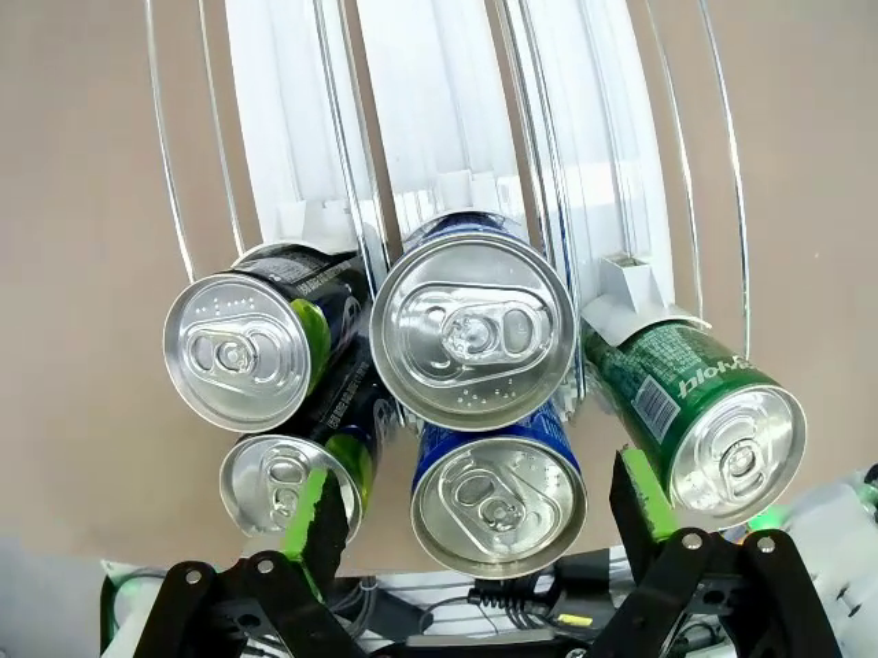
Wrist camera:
### In pixel coordinates, is x of the blue can at (498,494) minus x of the green can at (718,425) positive or negative?
(A) negative (B) positive
(A)

### Suppose the picture is reflected across a vertical line. Would the blue can at (498,494) then sit to the left or right of the green can at (718,425)?
(A) left (B) right
(B)

